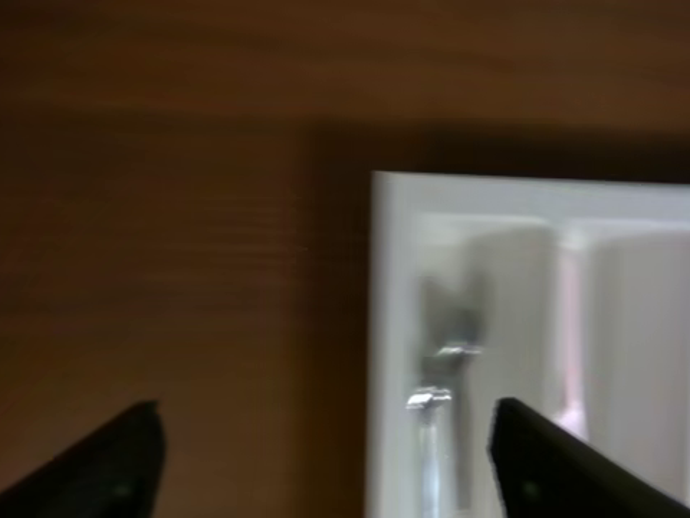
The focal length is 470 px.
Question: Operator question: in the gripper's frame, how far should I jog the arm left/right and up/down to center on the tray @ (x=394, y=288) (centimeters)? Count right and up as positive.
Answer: 3.3, -4.4

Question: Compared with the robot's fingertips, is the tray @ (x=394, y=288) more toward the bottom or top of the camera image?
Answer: top

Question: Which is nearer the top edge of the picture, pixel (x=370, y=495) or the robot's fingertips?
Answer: the robot's fingertips

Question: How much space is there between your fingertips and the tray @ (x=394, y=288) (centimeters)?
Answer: 14.5

